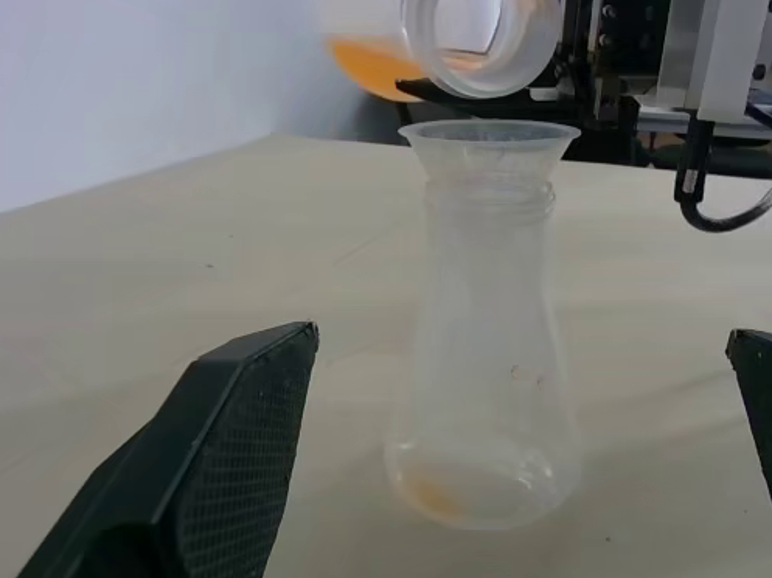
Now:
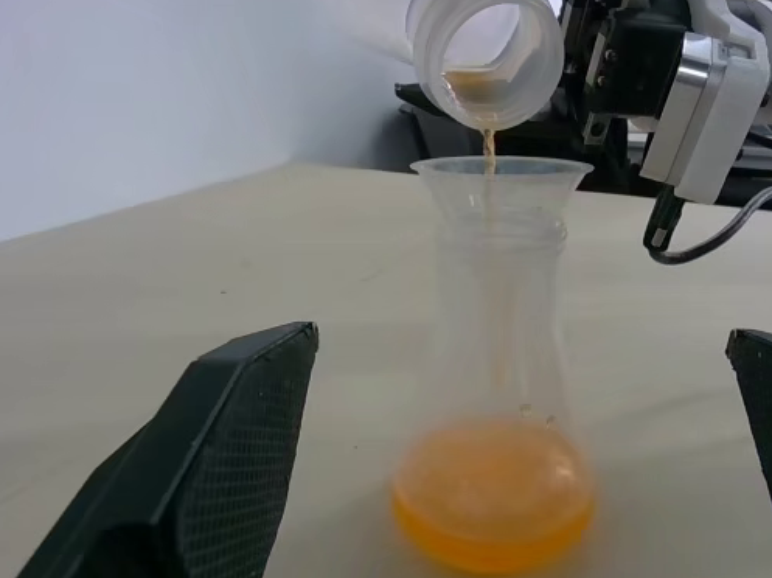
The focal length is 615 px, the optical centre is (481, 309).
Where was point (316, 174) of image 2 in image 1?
[298, 147]
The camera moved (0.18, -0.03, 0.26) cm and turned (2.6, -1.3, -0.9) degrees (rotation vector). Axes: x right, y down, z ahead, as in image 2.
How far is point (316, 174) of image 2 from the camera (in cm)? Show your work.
Match in image 1: (298, 147)
Lens distortion: small
Corrected for the turn = (298, 147) rotated by (-2.6, 1.3, 0.9) degrees = (317, 175)
Parallax in x = 317 - 316 = 1 px, too small to triangulate
Depth by eye: about 94.3 cm
